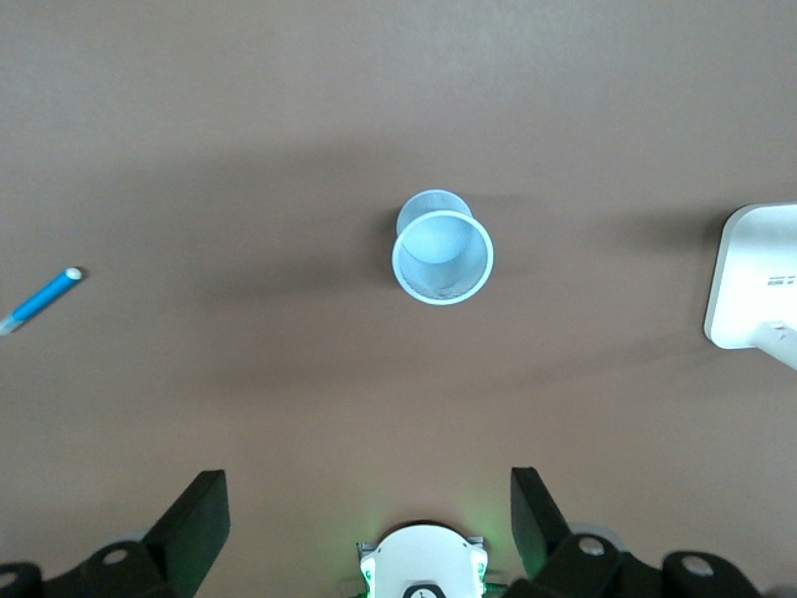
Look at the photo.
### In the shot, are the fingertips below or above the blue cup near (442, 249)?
below

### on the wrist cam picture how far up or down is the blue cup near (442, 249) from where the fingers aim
up 0.073 meters

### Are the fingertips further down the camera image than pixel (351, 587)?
no

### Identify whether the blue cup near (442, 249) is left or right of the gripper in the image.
right

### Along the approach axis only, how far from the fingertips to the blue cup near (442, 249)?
0.367 meters

